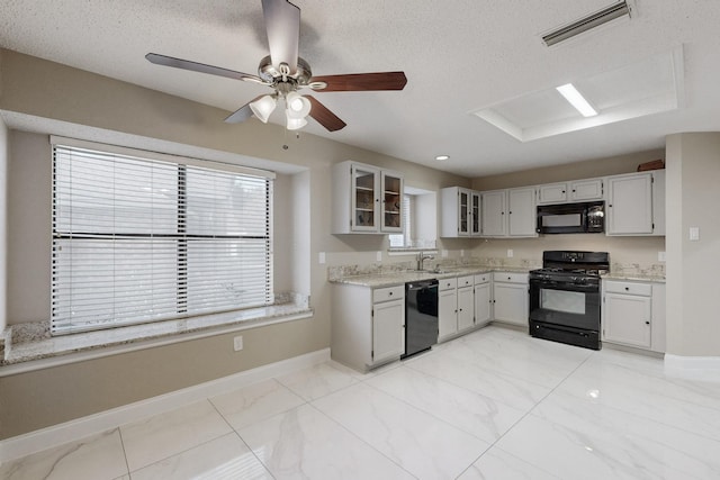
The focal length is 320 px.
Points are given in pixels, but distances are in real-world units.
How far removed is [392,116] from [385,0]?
1383mm

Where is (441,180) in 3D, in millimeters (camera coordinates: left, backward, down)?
(-1278, -5070, -934)

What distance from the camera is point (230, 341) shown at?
284 cm

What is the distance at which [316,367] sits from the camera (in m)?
3.37

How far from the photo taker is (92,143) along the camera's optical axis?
2484 millimetres

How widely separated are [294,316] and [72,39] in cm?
257

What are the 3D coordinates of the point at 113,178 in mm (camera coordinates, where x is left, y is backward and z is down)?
(1992, -2611, -499)

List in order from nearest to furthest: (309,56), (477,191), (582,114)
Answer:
(309,56) < (582,114) < (477,191)

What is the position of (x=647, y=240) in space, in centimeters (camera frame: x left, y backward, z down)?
(-355, -400, 0)

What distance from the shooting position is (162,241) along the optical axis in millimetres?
2846

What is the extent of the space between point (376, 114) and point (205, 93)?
1.38m

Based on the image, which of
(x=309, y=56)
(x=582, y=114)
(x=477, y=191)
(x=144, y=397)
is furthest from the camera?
(x=477, y=191)

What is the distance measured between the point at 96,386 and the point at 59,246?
105 cm

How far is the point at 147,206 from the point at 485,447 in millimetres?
3143

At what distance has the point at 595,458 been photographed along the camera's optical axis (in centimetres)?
193

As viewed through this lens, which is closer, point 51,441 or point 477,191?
point 51,441

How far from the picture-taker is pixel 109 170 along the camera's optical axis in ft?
8.52

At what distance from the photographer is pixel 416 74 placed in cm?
220

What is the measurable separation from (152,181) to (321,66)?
1.81 m

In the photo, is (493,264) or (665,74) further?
(493,264)

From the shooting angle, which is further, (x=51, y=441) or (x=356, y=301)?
(x=356, y=301)

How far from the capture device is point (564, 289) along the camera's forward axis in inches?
161

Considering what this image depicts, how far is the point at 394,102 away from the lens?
263 centimetres
